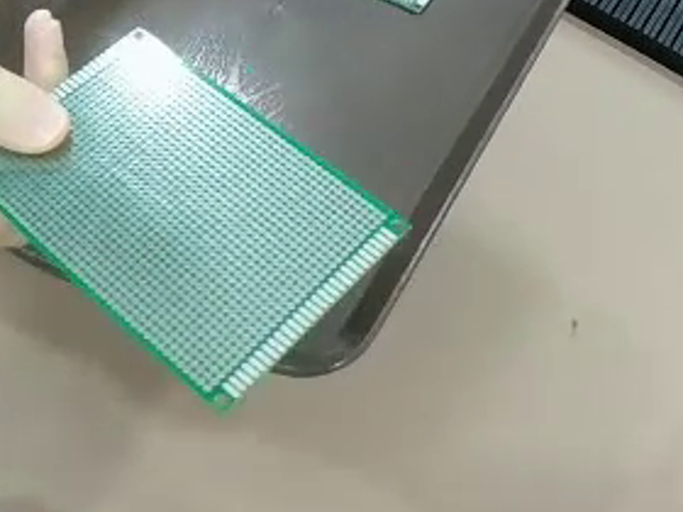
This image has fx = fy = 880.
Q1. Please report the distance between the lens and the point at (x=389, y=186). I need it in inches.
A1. 16.7 inches.

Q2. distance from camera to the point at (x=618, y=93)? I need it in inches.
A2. 29.6 inches.

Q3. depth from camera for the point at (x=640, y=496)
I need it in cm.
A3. Approximately 58.2 centimetres.

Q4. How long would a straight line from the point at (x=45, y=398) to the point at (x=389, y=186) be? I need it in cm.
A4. Roughly 31.4 centimetres.

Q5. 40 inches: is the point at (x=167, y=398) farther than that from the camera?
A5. No.

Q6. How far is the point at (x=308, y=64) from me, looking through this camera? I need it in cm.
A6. The point at (x=308, y=64) sits about 46.5 centimetres away.

